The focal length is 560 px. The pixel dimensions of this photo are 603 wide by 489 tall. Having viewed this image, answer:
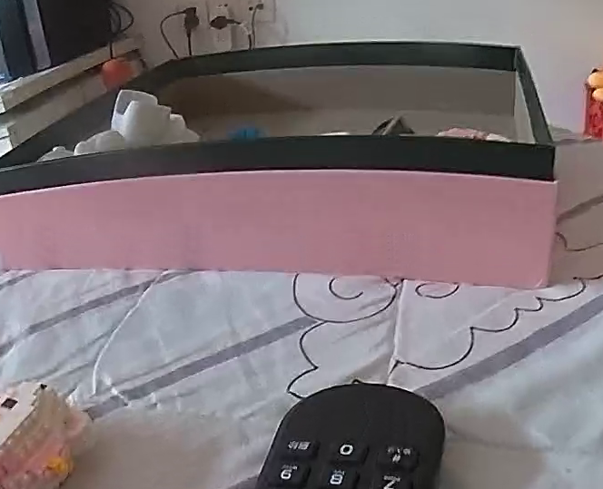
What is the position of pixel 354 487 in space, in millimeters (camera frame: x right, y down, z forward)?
(12, 56, 120)

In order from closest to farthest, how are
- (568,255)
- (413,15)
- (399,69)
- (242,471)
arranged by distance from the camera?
(242,471)
(568,255)
(399,69)
(413,15)

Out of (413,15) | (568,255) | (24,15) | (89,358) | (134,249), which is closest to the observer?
(89,358)

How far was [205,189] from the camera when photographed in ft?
0.747

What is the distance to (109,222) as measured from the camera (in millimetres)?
249

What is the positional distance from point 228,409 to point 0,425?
0.071 m

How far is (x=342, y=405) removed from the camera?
14.5cm

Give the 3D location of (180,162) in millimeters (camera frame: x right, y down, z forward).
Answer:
(-50, -35, 227)

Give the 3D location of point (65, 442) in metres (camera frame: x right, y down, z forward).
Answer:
(-0.068, 0.053, 0.143)

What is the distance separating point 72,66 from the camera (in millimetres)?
1139

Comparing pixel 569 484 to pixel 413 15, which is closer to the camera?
pixel 569 484

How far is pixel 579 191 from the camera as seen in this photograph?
0.275 m

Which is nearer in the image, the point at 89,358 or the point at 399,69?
the point at 89,358

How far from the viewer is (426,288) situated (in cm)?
21.2

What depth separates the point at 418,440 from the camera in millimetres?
130

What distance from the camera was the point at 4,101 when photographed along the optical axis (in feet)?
3.090

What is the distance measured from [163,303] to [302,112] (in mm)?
251

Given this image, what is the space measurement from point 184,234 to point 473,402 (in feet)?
0.468

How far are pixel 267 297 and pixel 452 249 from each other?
0.242 ft

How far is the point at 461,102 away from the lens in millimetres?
399

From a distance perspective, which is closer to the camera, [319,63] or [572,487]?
[572,487]

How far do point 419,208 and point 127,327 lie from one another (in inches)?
4.77

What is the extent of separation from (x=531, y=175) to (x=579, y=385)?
0.076 m
